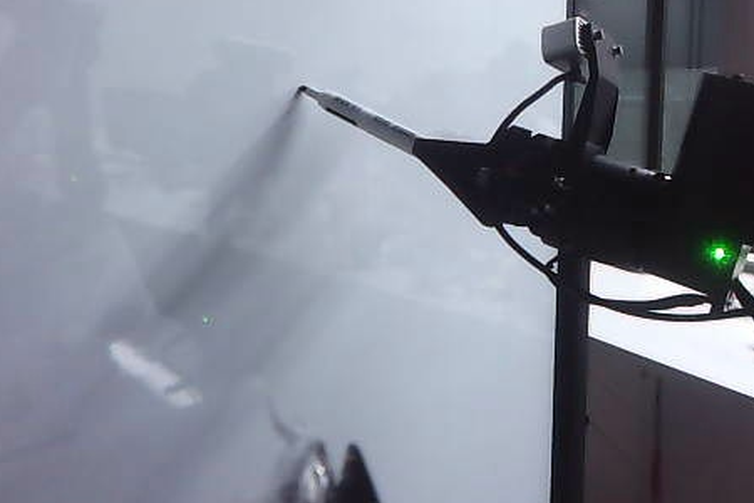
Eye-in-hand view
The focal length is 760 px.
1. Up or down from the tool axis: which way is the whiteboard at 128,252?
down
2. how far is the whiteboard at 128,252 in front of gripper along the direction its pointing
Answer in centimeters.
32.8
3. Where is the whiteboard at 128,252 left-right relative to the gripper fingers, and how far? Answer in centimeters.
left 16.8
